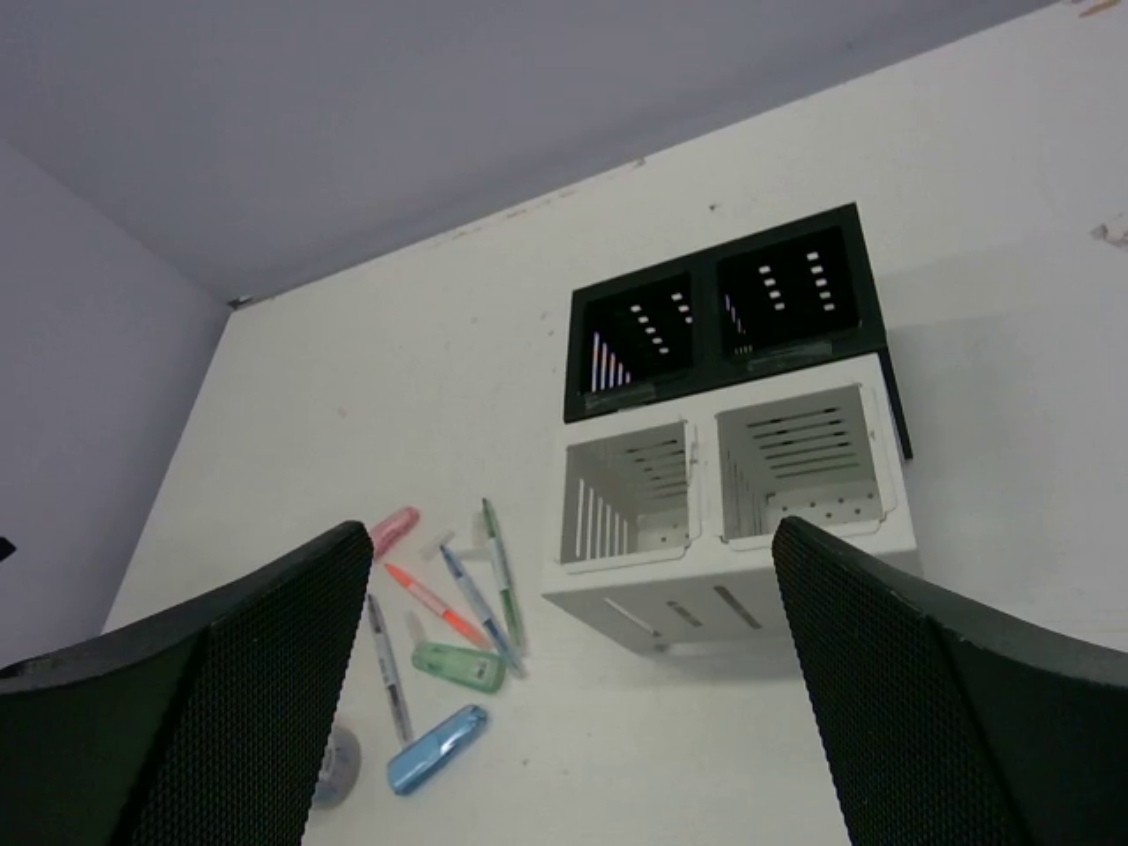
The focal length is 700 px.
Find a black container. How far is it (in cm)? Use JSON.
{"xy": [778, 300], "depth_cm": 45.7}
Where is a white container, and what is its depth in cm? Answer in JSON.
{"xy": [672, 497], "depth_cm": 46.2}
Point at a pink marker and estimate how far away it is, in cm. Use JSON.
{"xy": [393, 527], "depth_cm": 62.0}
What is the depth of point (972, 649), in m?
0.08
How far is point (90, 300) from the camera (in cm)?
88.2
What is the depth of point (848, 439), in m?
0.39
